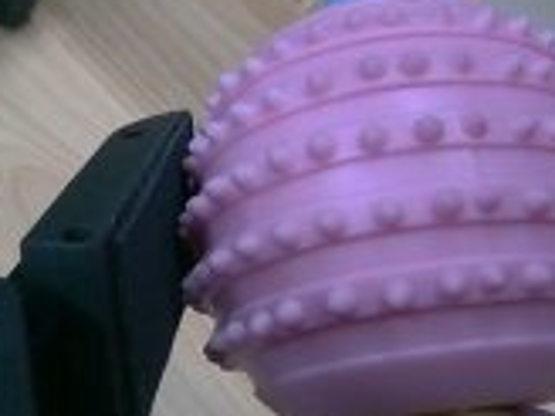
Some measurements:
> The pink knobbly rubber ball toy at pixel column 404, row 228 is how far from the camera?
Close to 7.1 cm.
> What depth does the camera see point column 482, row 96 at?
It's 7.6 cm away.
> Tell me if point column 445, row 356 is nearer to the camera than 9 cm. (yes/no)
Yes.
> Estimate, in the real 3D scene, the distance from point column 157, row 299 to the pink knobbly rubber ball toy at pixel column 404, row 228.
About 3.0 cm apart.
